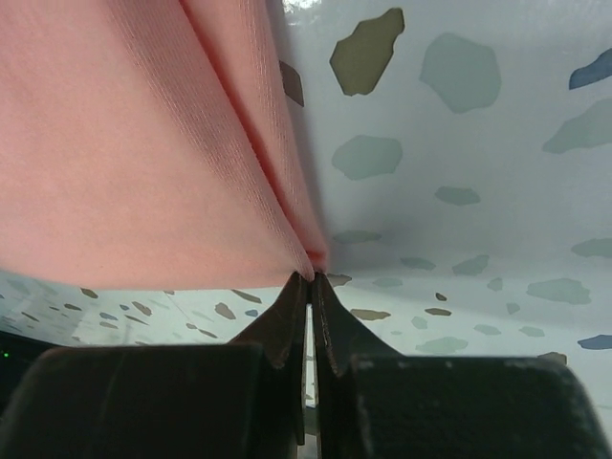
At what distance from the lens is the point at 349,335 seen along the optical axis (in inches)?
3.34

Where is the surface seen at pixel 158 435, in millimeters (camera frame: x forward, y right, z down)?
(29, -12, 16)

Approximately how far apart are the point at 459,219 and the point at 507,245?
0.059 ft

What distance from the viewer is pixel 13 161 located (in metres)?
0.12

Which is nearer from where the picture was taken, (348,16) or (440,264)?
(348,16)

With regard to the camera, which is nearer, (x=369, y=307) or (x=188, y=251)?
(x=188, y=251)

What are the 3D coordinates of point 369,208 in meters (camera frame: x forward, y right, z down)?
(0.115, 0.017, -0.008)

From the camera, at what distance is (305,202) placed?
112 mm

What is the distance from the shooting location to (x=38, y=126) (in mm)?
106

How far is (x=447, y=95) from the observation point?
8.0 centimetres

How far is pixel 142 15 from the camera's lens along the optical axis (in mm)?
75

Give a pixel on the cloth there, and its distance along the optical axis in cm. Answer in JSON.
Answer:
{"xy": [143, 172], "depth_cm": 11.2}

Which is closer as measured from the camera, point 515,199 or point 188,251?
point 515,199

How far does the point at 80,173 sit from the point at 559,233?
0.477 ft

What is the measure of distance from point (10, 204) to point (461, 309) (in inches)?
7.23

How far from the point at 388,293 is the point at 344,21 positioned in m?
0.10

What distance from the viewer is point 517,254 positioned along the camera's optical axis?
0.376 feet

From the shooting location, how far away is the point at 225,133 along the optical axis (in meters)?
0.09
